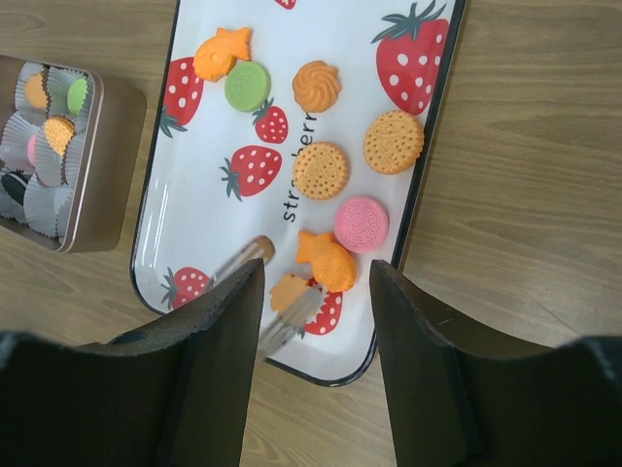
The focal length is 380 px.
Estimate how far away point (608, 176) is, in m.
0.244
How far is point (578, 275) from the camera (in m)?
0.251
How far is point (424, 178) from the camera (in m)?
0.286
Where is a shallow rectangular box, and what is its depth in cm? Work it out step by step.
Location: (107, 165)
Endpoints: (48, 248), (75, 68)
Size in the image = √((75 − 48)² + (248 − 68)²) = 182 px
True size ≈ 19.1 cm
Distance from the camera = focal length × true size ÷ size in the image = 380 × 19.1 ÷ 182 = 39.9 cm
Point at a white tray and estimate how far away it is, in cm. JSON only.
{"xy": [350, 39], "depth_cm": 30.7}
